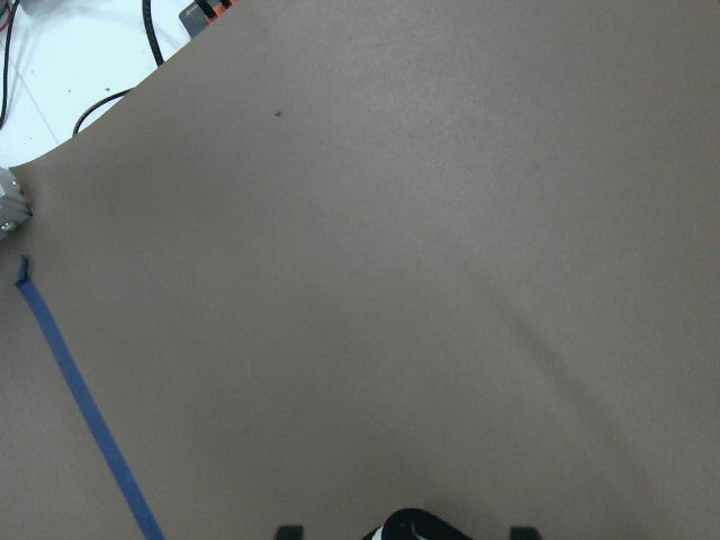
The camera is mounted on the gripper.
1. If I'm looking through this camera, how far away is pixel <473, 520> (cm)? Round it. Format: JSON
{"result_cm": 24}
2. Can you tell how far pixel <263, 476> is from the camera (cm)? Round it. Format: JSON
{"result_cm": 27}
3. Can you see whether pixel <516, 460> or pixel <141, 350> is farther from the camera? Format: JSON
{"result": "pixel <141, 350>"}
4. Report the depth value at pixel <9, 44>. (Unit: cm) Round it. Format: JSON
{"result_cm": 50}
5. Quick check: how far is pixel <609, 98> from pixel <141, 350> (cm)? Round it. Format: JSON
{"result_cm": 28}
